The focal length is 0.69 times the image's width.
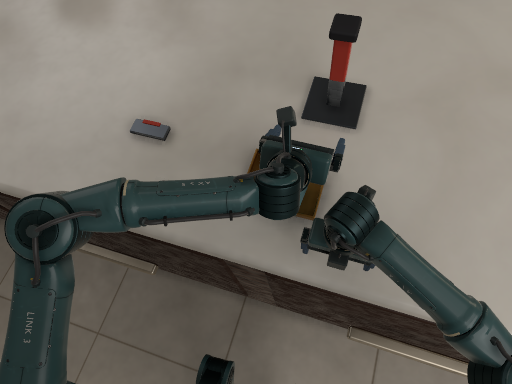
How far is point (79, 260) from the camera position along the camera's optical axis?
1797mm

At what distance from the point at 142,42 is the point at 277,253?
2.543 ft

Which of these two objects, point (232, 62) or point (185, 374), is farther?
point (185, 374)

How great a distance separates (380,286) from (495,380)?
0.279 metres

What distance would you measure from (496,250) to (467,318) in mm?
347

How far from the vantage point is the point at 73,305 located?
1.704 m

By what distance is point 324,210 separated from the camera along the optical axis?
804 millimetres

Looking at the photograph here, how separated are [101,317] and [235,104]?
126.9 cm

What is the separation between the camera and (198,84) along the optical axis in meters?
0.998

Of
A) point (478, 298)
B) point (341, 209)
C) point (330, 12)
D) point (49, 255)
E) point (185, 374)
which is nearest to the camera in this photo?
point (49, 255)

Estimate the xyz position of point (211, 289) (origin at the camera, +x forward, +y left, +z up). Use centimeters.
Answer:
(167.1, 20.7, -45.4)

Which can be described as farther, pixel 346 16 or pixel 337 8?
pixel 337 8

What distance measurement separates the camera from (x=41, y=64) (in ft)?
3.592

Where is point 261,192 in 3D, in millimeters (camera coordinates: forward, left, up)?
(473, -7, -1)

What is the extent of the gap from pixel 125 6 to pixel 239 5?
0.379 meters

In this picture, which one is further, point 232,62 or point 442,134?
point 232,62

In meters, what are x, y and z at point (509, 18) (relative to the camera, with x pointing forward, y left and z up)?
(0.988, -0.699, 0.478)

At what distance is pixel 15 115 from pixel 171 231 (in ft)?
2.002

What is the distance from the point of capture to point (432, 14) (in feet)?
3.356

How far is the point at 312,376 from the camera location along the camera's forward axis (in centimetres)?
147.9

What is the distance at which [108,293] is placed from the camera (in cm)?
171.1

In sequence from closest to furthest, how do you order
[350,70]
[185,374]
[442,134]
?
[442,134] < [350,70] < [185,374]

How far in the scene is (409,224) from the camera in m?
0.771
